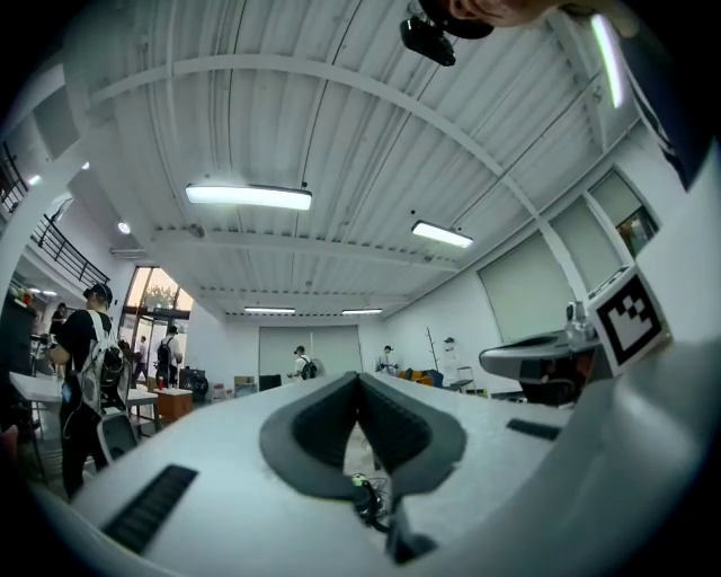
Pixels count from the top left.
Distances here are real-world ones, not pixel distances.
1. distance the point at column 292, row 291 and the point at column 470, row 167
I'd say 3.93 m.
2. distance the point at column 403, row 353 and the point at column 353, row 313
I'd say 2.15 m.
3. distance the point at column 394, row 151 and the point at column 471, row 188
I'd say 1.20 m.
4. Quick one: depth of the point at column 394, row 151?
Around 1.38 m.
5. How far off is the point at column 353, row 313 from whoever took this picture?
Approximately 5.16 m.
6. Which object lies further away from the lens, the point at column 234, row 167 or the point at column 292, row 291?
The point at column 292, row 291 lies farther out.
